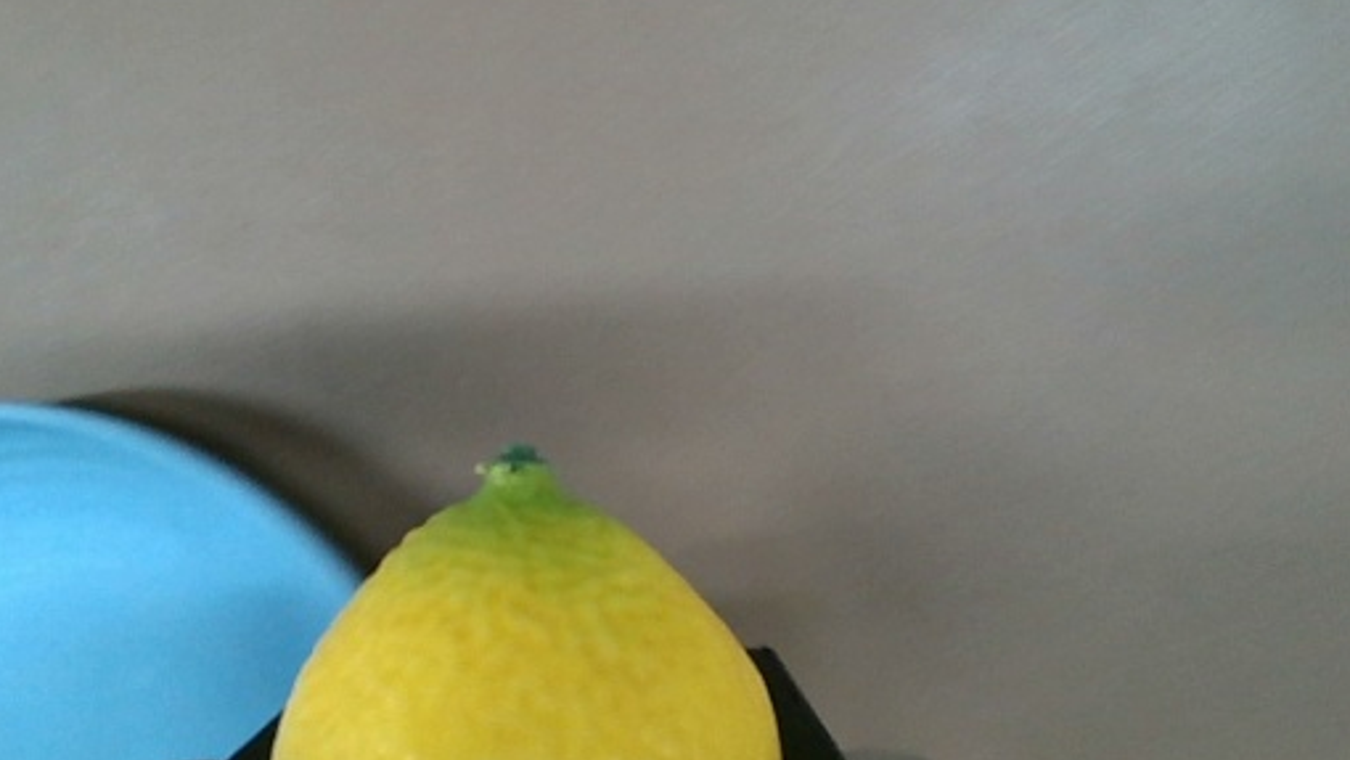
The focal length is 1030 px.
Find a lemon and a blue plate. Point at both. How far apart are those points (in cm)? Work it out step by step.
Lemon: pixel (528, 742), depth ≈ 9.8 cm
Blue plate: pixel (41, 607), depth ≈ 23.2 cm
Gap in the image plane ≈ 12.7 cm
Depth gap = 23.2 - 9.8 = 13.4 cm
Distance = √(gap in the image plane² + depth gap²) = √(12.7² + 13.4²) = 18.5 cm
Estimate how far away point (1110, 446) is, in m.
0.20
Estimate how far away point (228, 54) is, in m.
0.22
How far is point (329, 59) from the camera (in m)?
0.22
